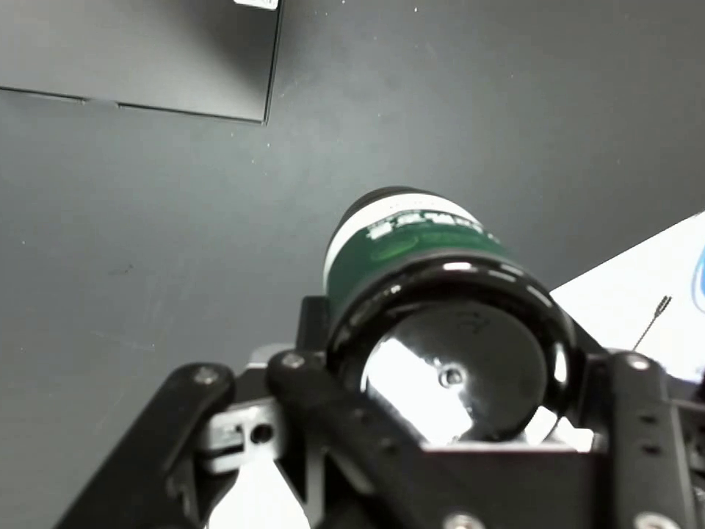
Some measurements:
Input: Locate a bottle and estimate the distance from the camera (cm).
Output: (455, 324), 12.8 cm
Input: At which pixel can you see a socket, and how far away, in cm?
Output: There isn't a socket in this view.
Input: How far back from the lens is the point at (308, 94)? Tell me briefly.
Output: I'd estimate 42.0 cm.
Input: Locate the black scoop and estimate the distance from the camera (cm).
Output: I can't find the black scoop in this picture.
